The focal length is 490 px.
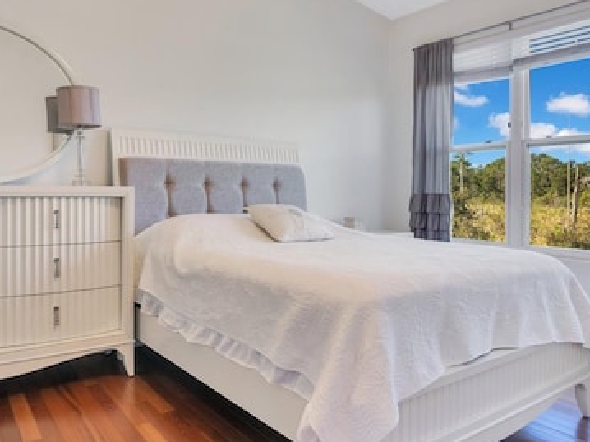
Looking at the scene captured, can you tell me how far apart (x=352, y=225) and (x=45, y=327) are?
95.9 inches

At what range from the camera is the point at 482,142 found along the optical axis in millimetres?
3984

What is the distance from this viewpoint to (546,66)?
11.7 ft

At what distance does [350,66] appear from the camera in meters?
4.26

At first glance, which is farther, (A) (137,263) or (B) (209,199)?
(B) (209,199)

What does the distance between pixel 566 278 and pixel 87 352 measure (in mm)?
2337

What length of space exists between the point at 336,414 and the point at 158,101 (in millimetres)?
2533

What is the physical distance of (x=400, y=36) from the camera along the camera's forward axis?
4.48 m

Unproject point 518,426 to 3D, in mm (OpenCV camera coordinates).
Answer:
(828, 762, 1844)

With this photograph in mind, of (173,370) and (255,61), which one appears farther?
(255,61)

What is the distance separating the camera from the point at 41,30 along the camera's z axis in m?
2.79

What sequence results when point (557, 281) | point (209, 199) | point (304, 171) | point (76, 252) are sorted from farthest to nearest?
point (304, 171)
point (209, 199)
point (76, 252)
point (557, 281)

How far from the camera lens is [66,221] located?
8.16 feet

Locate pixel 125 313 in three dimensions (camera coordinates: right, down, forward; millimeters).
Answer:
(-946, 511, 2692)

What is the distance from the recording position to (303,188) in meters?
3.75

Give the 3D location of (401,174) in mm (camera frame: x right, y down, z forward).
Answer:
(979, -428, 4505)

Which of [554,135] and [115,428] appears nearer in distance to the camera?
[115,428]

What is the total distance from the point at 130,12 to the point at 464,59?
2.60 m

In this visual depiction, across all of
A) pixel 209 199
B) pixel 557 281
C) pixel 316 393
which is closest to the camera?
pixel 316 393

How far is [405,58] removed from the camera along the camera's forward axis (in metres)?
4.43

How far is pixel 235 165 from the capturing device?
3.43m

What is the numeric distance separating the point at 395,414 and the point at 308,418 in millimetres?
241

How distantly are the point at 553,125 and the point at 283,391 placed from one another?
9.73 feet
